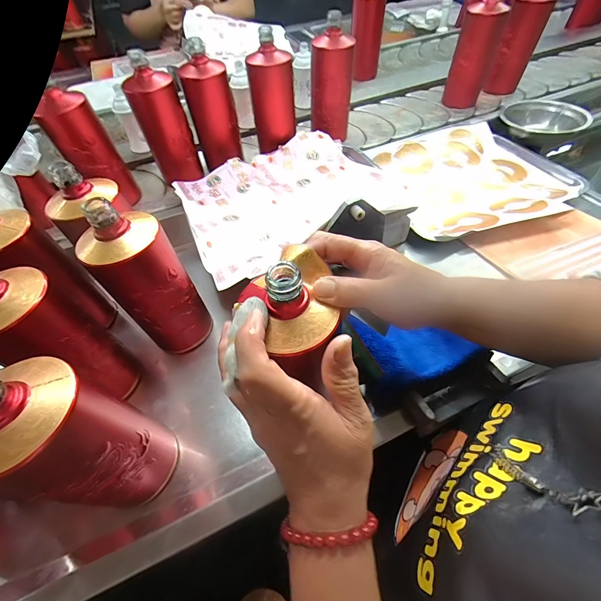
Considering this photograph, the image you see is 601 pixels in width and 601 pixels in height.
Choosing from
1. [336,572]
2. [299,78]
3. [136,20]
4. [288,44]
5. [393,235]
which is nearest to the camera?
[336,572]

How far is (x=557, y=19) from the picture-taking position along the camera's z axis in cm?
103.1

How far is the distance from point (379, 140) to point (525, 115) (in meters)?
0.335

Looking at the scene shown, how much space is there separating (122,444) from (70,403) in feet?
0.223

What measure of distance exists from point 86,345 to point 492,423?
39.0cm

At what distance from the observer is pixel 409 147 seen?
64.9 centimetres

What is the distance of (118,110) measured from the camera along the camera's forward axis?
2.046ft

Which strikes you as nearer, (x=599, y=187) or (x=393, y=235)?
(x=393, y=235)

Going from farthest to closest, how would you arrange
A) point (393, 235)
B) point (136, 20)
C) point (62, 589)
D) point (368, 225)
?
point (136, 20) → point (393, 235) → point (368, 225) → point (62, 589)

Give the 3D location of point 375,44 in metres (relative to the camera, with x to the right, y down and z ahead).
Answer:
(0.202, -0.690, 0.821)

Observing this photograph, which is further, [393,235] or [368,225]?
[393,235]

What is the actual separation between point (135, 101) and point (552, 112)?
0.854 meters

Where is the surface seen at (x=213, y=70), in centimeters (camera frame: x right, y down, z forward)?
(-14.8, -39.1, 51.8)

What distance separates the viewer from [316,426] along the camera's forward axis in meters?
0.182

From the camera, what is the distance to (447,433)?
0.335 meters

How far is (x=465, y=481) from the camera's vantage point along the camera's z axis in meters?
0.219

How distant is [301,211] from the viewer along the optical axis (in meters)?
0.517

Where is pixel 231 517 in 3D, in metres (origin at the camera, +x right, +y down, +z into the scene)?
(-0.069, 0.218, 0.306)

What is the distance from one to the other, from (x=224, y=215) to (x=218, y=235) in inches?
2.44

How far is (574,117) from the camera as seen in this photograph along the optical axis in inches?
26.18

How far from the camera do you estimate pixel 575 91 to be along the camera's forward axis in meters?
0.738

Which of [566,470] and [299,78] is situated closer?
[566,470]

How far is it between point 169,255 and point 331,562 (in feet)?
1.013
